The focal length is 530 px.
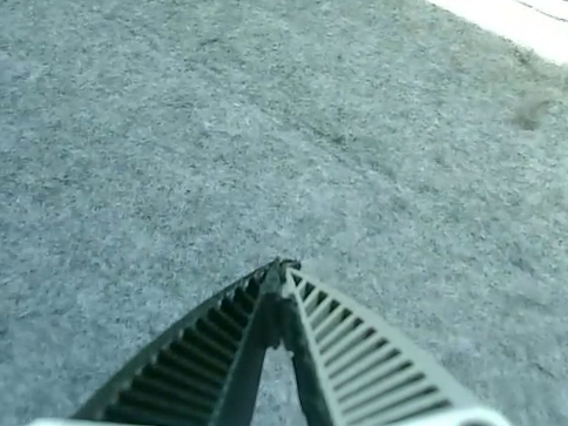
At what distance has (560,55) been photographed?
11.05 inches

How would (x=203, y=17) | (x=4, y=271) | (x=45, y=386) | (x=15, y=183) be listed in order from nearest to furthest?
(x=45, y=386) → (x=4, y=271) → (x=15, y=183) → (x=203, y=17)

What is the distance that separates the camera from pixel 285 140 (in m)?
0.24

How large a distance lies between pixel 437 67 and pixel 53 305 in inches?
8.29

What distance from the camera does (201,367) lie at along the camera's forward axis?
9.7cm

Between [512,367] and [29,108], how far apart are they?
232mm

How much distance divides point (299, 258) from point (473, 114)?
0.387ft

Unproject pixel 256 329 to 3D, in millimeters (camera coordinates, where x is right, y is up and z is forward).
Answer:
(-6, -25, 115)

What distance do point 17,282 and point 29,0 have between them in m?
0.17

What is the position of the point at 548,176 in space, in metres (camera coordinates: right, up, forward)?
(0.121, 0.017, 0.236)

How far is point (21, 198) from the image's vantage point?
22.3cm

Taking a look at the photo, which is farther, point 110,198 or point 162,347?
point 110,198

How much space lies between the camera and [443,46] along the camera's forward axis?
28.1 cm

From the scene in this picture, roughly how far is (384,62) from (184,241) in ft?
0.46

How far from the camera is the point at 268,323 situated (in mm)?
123

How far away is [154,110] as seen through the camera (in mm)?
250

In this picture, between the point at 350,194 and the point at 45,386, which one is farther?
the point at 350,194

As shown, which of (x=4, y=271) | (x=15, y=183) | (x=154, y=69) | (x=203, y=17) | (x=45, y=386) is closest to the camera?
(x=45, y=386)

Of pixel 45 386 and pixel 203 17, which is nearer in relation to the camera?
pixel 45 386

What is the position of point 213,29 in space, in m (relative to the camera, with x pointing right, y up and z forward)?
(-0.038, 0.098, 0.281)

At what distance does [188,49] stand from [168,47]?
10 mm

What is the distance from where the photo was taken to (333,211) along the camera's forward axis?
0.22m

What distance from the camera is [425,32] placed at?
0.29 m
